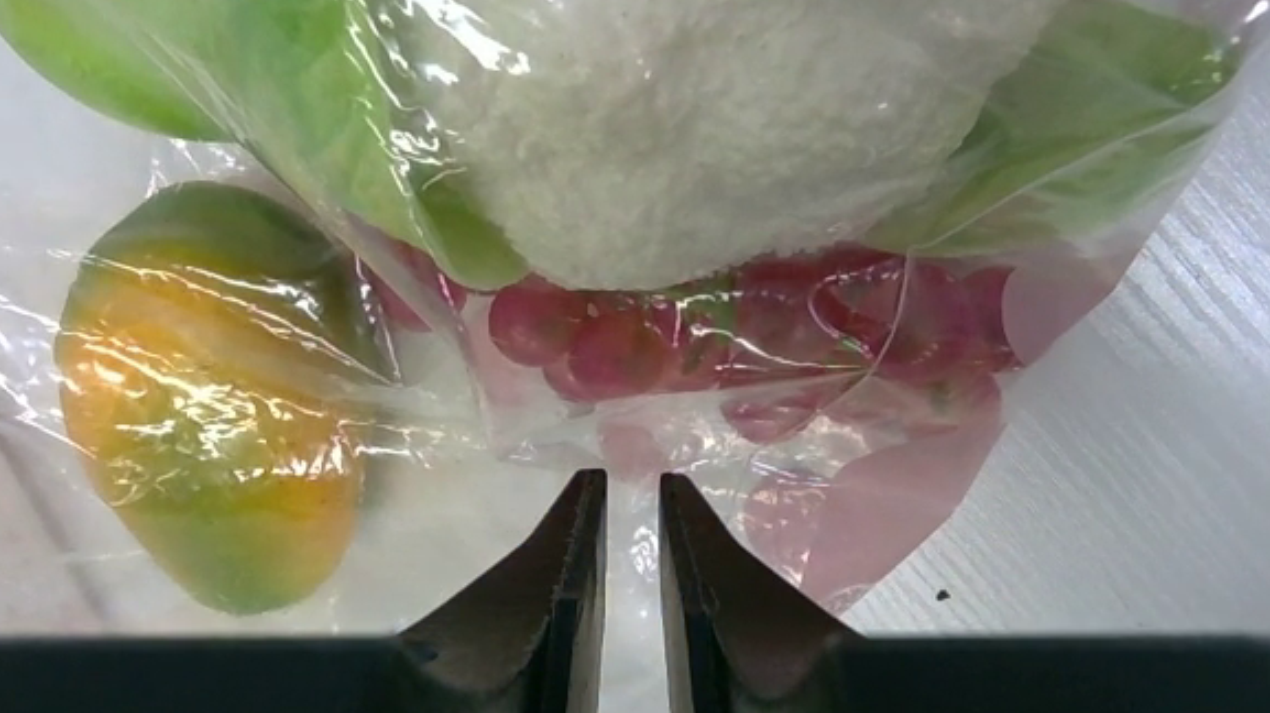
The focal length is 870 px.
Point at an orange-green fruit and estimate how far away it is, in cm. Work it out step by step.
Location: (214, 417)
Edge pixels: (93, 250), (356, 513)
Size in the image = √((356 - 93)² + (513 - 250)²) = 372 px
Physical size ≈ 8.0 cm
Distance = focal length · physical size / size in the image = 870 · 8.0 / 372 = 18.7 cm
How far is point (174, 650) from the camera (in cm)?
3.4
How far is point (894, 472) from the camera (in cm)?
17.5
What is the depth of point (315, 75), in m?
0.101
